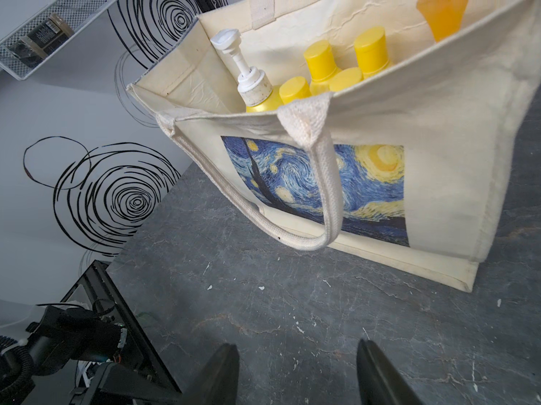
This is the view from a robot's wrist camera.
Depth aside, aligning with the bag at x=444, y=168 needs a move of 101 millimeters right and 40 millimeters up.
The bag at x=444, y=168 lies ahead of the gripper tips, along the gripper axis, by 102 millimeters.
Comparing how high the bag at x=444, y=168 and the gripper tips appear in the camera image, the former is higher.
